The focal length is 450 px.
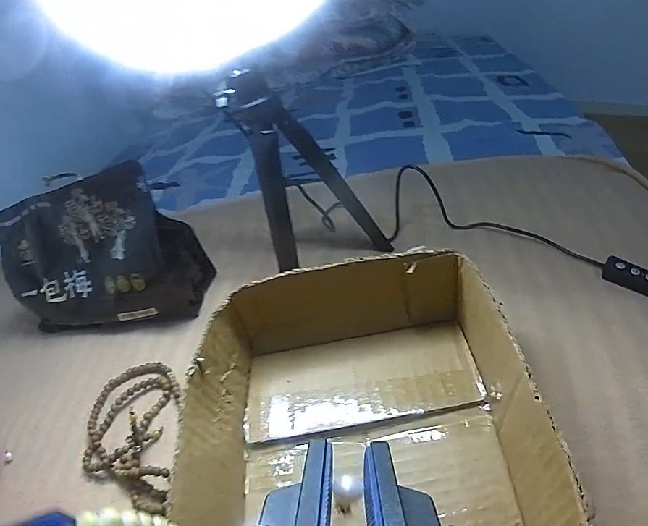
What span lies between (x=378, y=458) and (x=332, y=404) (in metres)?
0.18

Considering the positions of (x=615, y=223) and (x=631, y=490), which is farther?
(x=615, y=223)

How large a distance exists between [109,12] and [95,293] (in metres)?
0.26

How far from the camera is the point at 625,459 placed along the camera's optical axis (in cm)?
19.7

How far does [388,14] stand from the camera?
92.6 centimetres

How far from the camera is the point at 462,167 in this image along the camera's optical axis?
507 mm

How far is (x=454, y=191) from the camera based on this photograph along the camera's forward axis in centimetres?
46.7

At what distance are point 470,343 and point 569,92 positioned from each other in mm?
1582

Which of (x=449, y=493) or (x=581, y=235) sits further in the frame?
(x=581, y=235)

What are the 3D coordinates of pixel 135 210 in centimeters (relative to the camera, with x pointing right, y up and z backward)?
(-16.0, 4.9, -35.6)

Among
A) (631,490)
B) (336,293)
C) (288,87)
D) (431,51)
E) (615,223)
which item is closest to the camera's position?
(631,490)

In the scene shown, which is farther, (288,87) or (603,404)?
(288,87)

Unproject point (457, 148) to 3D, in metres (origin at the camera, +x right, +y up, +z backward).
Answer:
(0.180, 0.161, -0.579)

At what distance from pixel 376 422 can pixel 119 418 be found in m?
0.21

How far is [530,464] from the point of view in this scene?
7.33 inches

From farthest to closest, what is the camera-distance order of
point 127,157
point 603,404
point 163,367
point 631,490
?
point 127,157, point 163,367, point 603,404, point 631,490

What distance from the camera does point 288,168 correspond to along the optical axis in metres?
0.65

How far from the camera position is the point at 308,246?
1.459 feet

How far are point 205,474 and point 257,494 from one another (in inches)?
1.63

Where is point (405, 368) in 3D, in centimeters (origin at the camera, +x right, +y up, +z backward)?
(5.4, -6.9, -28.6)

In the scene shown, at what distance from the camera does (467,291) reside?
0.28m

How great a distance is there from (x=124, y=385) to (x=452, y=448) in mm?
274

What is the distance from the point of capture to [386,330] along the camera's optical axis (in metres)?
0.32
